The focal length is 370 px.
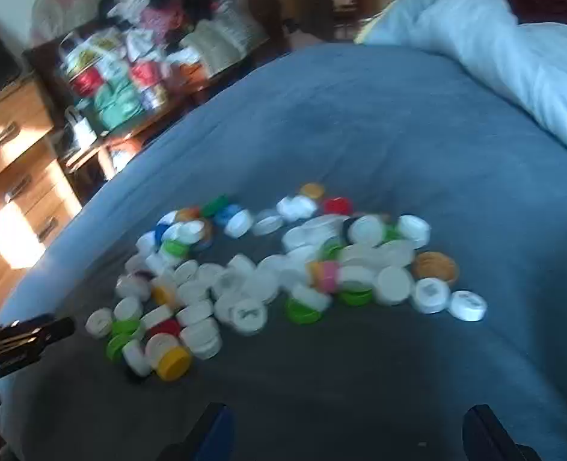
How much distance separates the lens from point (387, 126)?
1.996 ft

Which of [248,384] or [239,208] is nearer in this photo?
[248,384]

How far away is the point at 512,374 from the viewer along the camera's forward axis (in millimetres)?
224

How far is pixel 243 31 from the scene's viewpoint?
70.31 inches

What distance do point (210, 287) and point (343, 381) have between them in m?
0.160

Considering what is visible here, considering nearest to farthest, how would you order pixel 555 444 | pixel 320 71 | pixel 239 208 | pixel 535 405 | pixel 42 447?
pixel 555 444 < pixel 535 405 < pixel 42 447 < pixel 239 208 < pixel 320 71

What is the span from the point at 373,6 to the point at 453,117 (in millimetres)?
1323

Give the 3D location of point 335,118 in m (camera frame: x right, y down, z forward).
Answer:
(0.090, -0.211, 0.664)

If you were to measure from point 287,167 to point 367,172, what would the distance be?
0.118m

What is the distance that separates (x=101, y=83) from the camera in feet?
4.294

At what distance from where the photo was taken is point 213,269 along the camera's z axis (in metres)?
0.363

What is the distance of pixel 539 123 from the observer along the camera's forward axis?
54.8 centimetres

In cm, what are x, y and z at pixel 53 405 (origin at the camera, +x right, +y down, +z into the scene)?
(-24.3, 15.6, 29.2)

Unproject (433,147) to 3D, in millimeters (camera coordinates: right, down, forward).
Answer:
(223, -137, 530)

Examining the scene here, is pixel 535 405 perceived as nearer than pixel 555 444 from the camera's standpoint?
No

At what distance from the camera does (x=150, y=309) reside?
358 mm

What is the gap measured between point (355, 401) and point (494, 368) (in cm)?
11.1

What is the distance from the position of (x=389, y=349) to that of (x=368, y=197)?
224 mm

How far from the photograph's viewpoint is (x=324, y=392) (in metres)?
0.250

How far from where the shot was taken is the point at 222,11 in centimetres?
175.9

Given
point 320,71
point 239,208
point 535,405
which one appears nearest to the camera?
point 535,405

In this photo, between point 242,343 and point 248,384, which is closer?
point 248,384

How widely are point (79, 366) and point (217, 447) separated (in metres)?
0.314
